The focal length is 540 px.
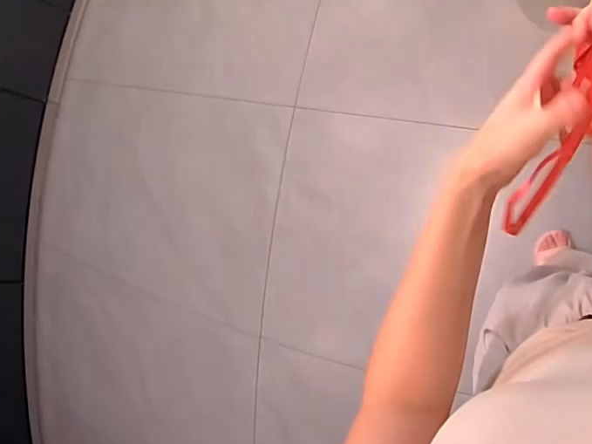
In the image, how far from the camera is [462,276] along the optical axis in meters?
0.421

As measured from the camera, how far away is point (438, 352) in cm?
41.4

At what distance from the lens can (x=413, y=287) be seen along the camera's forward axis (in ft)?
1.407

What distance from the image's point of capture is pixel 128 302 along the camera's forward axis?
1.924 m

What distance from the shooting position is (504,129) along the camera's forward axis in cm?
38.2

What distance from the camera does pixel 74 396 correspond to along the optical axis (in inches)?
78.21

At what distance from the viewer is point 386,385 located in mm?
411
